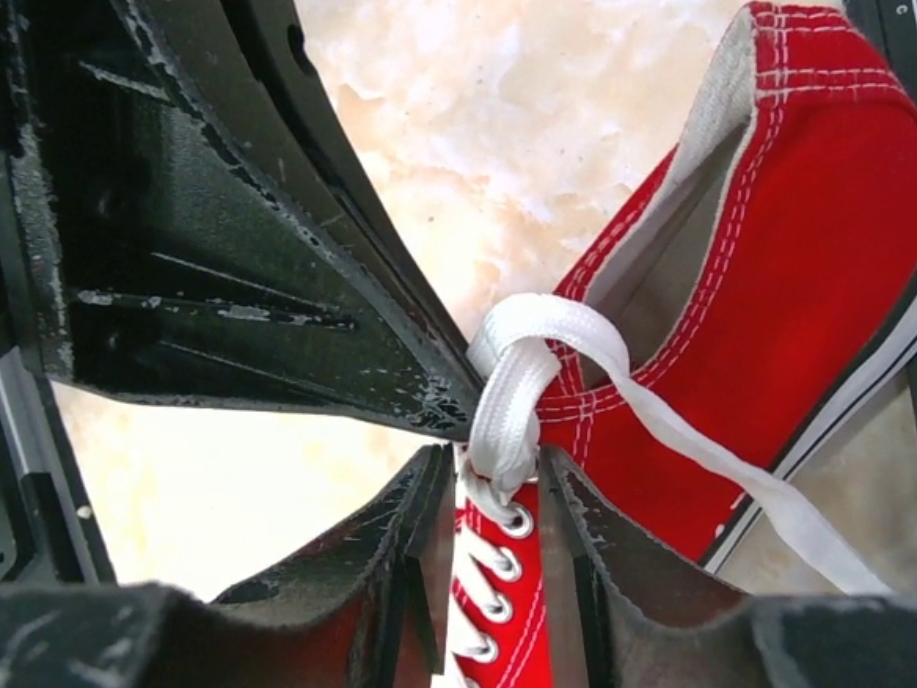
Which horizontal direction in the camera image points from the red canvas shoe toward the white shoelace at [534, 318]: right or left?

left

If something is placed just right of the red canvas shoe in the picture, is it on the side of the red canvas shoe that faces the white shoelace?

no

